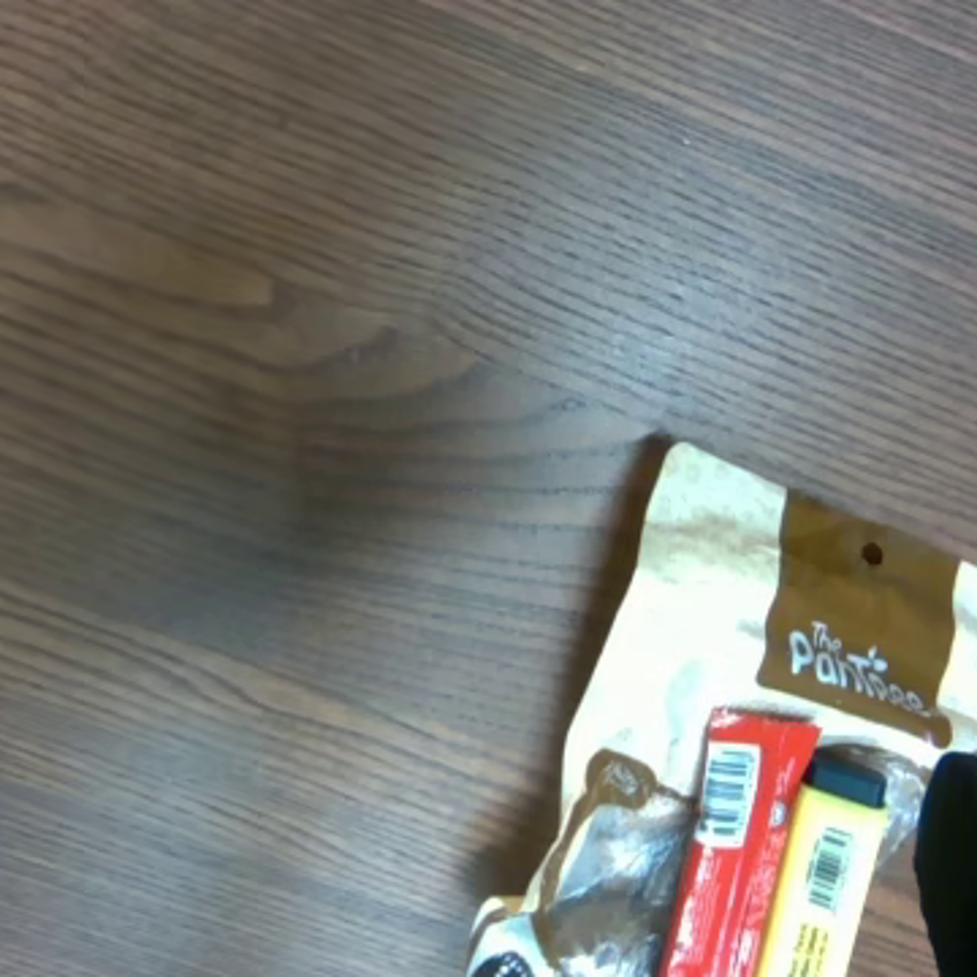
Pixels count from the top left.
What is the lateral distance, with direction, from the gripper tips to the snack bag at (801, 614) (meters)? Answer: 0.110 meters to the right
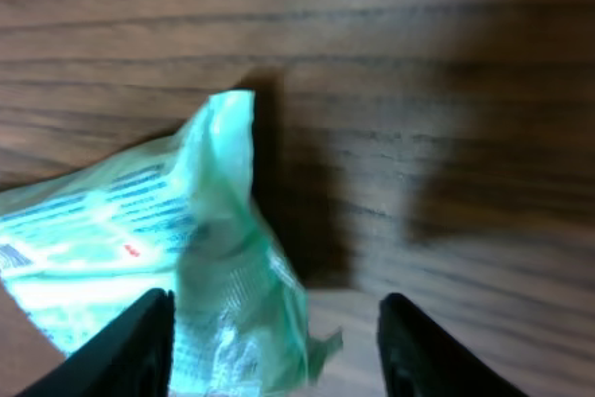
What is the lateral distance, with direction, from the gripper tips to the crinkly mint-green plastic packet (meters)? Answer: 0.034 meters to the left
